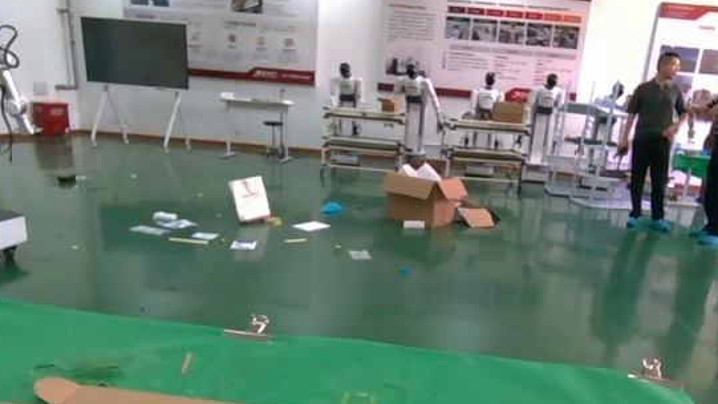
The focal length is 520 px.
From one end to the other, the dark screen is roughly 119 centimeters.
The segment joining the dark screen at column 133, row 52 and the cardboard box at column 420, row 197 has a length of 432 centimeters.
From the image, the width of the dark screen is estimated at 71 centimeters.
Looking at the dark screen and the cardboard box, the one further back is the dark screen.
